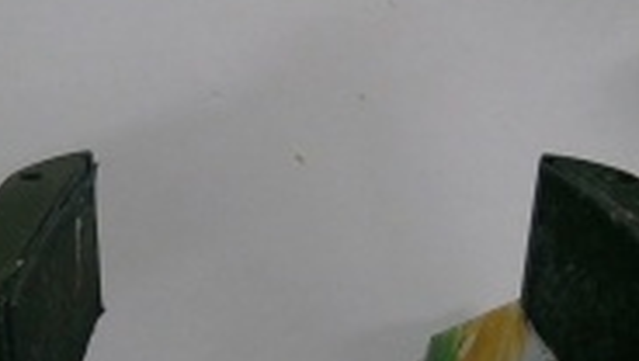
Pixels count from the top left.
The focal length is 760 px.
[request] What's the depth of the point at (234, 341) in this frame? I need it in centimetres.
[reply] 20.0
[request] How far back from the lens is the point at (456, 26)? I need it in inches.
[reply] 12.2
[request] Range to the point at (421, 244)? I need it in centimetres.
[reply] 24.7
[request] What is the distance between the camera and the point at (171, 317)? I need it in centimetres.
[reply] 19.6
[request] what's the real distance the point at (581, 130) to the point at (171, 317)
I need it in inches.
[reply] 7.5
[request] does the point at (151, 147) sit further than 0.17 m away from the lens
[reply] Yes.
